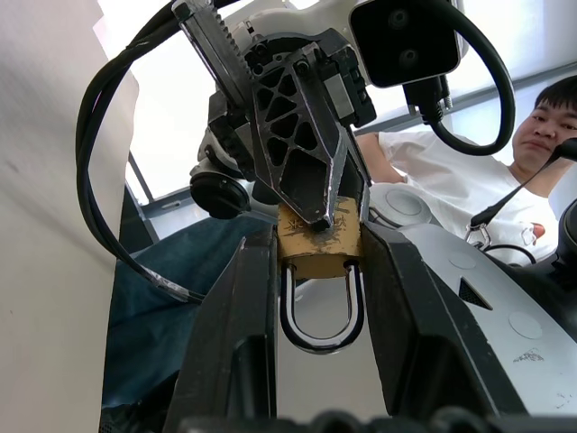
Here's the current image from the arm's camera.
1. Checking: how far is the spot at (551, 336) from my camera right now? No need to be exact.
9 inches
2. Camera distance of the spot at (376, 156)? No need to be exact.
37 inches
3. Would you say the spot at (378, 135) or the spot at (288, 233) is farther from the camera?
The spot at (378, 135)
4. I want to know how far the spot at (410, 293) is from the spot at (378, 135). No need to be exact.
37 inches
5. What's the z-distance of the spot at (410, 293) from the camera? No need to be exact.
3 inches
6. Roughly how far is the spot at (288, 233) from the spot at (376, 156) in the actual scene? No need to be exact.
35 inches
